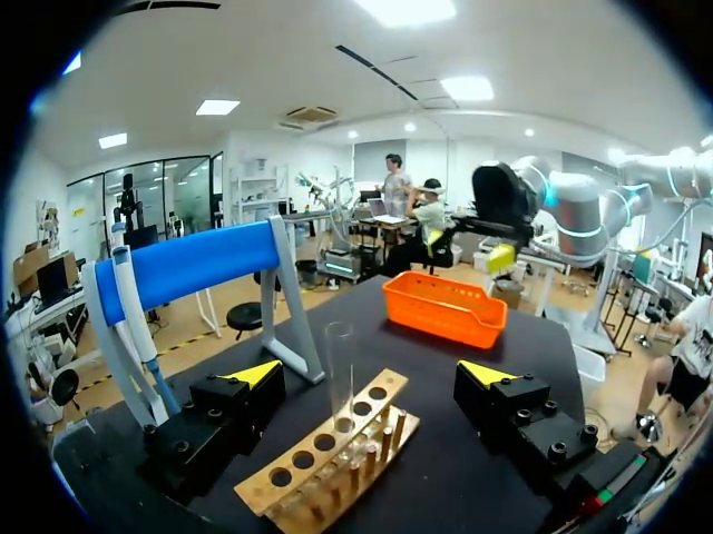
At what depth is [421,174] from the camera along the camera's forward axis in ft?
16.996

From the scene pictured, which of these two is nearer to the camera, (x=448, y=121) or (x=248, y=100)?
(x=248, y=100)

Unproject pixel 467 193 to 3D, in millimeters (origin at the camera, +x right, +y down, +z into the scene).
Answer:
(2171, -1846, 4585)

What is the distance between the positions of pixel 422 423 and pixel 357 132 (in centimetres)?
557.5

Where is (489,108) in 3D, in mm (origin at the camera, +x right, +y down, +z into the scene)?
(1869, -2597, 2561)

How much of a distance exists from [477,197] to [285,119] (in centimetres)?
462.2

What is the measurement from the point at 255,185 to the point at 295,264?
267.3cm

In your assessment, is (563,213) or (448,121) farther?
(448,121)

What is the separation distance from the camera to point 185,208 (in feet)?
13.664

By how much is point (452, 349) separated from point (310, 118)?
459.9cm

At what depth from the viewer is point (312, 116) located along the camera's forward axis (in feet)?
11.373

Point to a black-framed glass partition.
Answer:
(166, 187)

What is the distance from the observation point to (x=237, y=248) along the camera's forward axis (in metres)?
0.276

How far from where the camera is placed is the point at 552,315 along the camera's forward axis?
6.143 feet

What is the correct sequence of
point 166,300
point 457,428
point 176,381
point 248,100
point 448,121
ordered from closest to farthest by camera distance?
point 166,300 → point 457,428 → point 176,381 → point 248,100 → point 448,121

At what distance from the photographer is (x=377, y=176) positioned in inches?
228.26

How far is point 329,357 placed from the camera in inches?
6.79

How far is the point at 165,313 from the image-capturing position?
6.237ft
